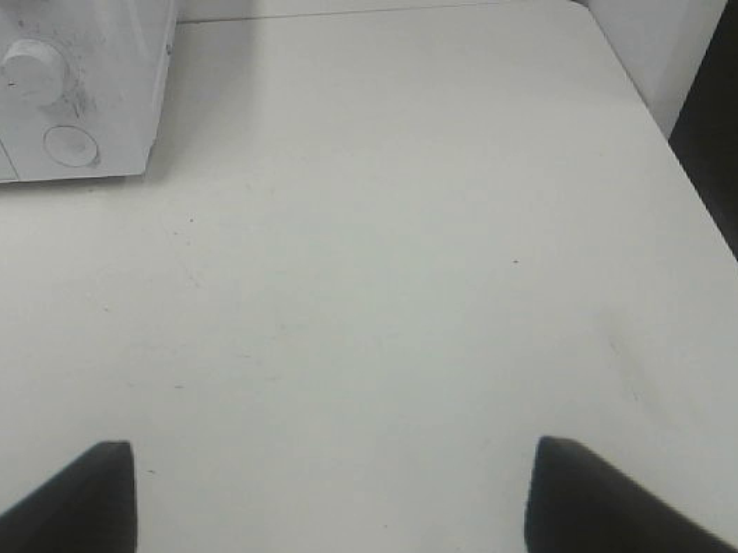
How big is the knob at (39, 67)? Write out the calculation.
Actual span ≈ 3.6 cm
Endpoints: (16, 91), (56, 50)
Apparent span = √((56 − 16)² + (91 − 50)²) = 57 px
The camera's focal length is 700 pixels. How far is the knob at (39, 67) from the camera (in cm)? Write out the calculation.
Distance from the camera = focal length × actual span ÷ apparent span = 700 × 3.6 ÷ 57 = 44.2 cm
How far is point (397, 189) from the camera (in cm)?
52.6
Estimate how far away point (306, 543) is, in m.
0.356
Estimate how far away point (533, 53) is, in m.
0.637
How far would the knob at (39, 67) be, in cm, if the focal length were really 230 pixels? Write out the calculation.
Distance from the camera = focal length × actual span ÷ apparent span = 230 × 3.6 ÷ 57 = 14.5 cm
